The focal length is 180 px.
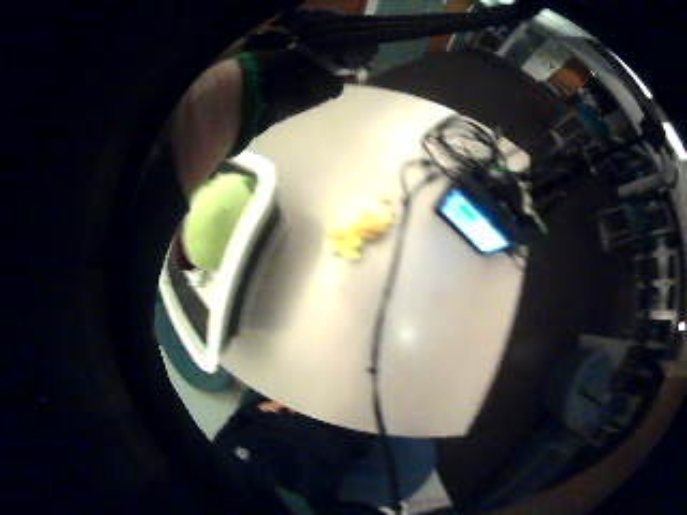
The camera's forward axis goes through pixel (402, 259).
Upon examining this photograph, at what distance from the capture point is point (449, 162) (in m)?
0.306

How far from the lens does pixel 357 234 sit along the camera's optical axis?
0.806ft

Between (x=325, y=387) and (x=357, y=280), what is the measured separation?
0.194m

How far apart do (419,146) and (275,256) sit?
336 millimetres

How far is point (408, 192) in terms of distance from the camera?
0.289 metres

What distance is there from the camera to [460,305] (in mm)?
282

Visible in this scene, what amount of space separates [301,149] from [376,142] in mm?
154

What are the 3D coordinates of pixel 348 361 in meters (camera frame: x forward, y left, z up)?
(0.237, 0.084, -0.159)

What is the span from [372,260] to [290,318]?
16.3 centimetres

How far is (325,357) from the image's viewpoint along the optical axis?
0.232 meters

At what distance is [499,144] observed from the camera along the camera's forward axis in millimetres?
347

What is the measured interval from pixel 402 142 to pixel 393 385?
1.477ft

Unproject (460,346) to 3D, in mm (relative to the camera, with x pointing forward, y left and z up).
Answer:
(273, -100, -152)

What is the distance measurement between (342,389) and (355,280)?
18.8 centimetres

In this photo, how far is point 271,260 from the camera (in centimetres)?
23.8

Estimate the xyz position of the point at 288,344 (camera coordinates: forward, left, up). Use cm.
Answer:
(22.3, 18.4, -13.7)

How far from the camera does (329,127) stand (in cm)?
28.4

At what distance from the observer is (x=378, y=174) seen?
28.6 centimetres
